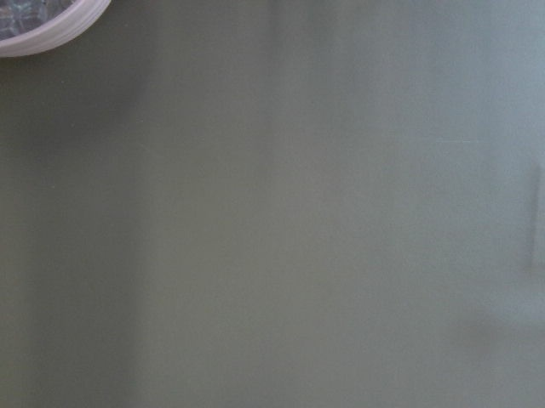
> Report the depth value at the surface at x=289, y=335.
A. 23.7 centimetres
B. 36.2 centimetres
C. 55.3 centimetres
B. 36.2 centimetres
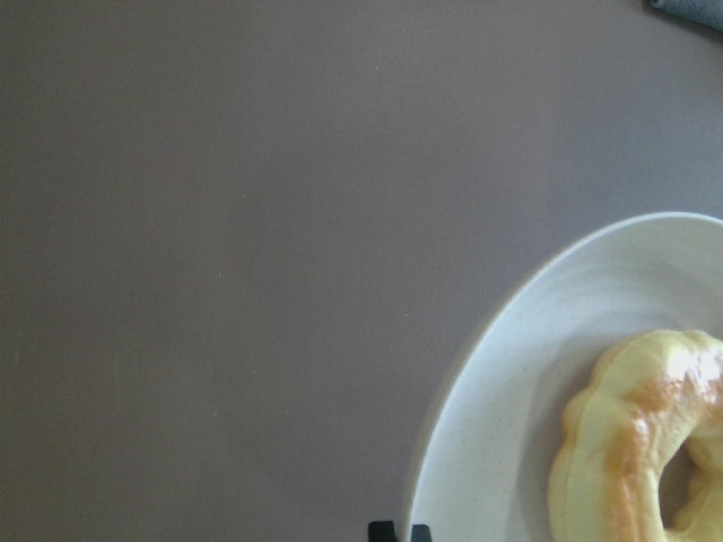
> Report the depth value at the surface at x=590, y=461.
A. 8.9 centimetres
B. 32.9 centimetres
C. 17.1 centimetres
C. 17.1 centimetres
